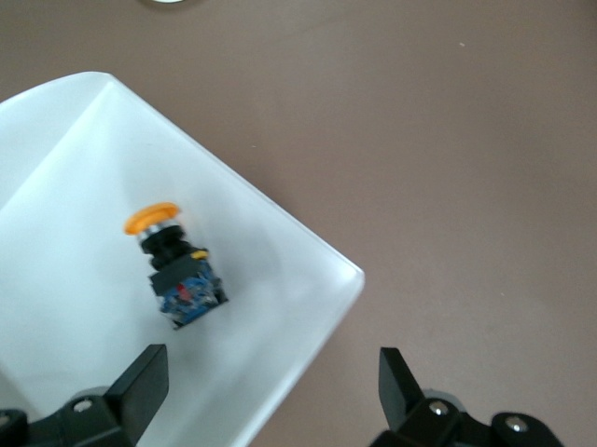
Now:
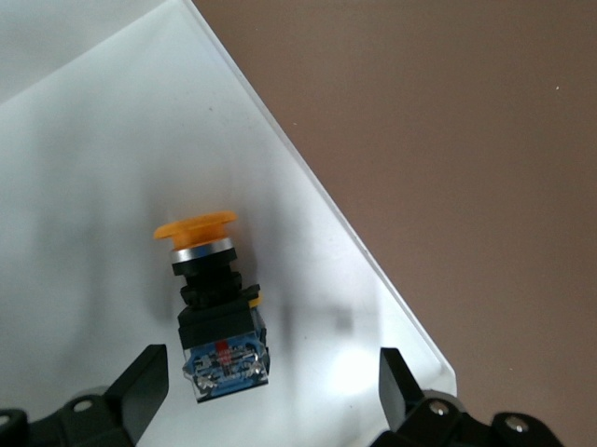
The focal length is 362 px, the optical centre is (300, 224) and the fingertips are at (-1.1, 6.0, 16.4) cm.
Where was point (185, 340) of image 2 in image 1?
[157, 290]
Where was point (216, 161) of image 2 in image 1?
[161, 176]
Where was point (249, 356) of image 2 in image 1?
[200, 290]
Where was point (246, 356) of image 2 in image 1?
[198, 290]
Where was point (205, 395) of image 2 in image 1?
[178, 324]
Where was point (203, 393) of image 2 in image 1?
[177, 323]
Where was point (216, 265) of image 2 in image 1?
[166, 238]
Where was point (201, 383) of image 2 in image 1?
[174, 317]
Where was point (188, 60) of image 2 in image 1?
[128, 119]
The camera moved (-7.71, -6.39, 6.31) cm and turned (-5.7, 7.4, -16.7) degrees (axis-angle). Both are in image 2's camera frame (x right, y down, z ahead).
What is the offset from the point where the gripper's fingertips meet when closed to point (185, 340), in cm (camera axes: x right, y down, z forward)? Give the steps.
Same point in image 1: (157, 290)
Lens distortion: small
Corrected for the turn = (157, 290) rotated by (5.7, -7.4, 16.7) degrees = (93, 204)
Shift in y = 204 - 340 = -136 px
Pixels from centre = 204 - 224 = -20 px
Depth = (focal length · move down - pixels from centre · move ahead) / shift = (362 · (-6.39) - (-20) · 6.31) / (-136) = (-2313.18 - (-126.2)) / (-136) = -2186.98 / (-136) = 16.1 cm
Right of the camera = (x - centre x) · depth / focal length = (185 - 300) · 16.1 / 362 = -5.1 cm
Down from the camera = (y - centre y) · depth / focal length = (340 - 224) · 16.1 / 362 = 5.2 cm
From the fingertips = (right, down, depth) - fingertips = (-5.1, 5.2, 16.1) - (-1.1, 6.0, 16.4) = (-4.0, -0.8, -0.3) cm
Between the fingers? maybe
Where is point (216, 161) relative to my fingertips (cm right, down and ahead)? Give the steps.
Same point in image 1: (161, 176)
Lens distortion: small
Corrected for the turn = (161, 176) rotated by (5.7, -7.4, 16.7) degrees = (128, 87)
Shift in x = 128 - 216 = -88 px
Pixels from centre = 128 - 300 = -172 px
Depth = (focal length · move right - pixels from centre · move ahead) / shift = (362 · (-7.71) - (-172) · 6.31) / (-88) = (-2791.02 - (-1085.32)) / (-88) = -1705.7 / (-88) = 19.4 cm
Right of the camera = (x - centre x) · depth / focal length = (216 - 300) · 19.4 / 362 = -4.5 cm
Down from the camera = (y - centre y) · depth / focal length = (161 - 224) · 19.4 / 362 = -3.4 cm
From the fingertips = (right, down, depth) - fingertips = (-4.5, -3.4, 19.4) - (-1.1, 6.0, 16.4) = (-3.4, -9.4, 3.0) cm
Between the fingers? no
